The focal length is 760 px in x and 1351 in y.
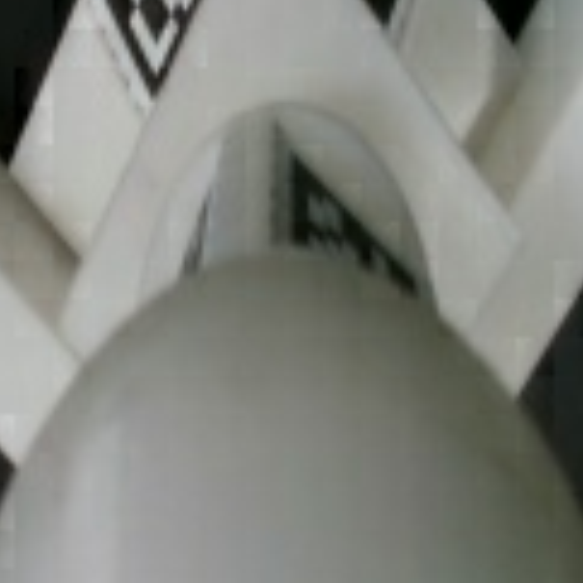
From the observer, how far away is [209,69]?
115 millimetres

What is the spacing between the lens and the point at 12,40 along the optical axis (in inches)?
6.84

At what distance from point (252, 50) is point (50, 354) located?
69 millimetres

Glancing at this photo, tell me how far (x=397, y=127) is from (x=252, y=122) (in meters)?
0.023

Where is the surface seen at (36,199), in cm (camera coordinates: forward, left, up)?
(17.1, 5.9, 1.2)

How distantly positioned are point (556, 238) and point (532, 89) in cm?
2.1

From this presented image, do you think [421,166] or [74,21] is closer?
[421,166]

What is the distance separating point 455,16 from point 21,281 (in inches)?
3.92

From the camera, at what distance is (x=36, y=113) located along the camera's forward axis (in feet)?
0.554

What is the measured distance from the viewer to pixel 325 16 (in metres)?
0.116

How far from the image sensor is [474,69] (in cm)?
17.5

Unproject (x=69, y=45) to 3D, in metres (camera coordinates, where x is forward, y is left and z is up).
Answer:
(0.166, 0.049, 0.031)

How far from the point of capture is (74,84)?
0.166 metres

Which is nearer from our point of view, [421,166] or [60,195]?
[421,166]

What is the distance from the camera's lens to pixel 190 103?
116 millimetres

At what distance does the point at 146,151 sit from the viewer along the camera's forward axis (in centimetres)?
11.8

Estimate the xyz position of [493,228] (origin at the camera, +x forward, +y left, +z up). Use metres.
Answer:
(0.128, -0.033, 0.006)

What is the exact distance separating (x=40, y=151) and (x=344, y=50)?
83 mm

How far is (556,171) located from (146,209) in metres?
0.090

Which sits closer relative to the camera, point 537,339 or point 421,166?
point 421,166

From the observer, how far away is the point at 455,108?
0.571 feet
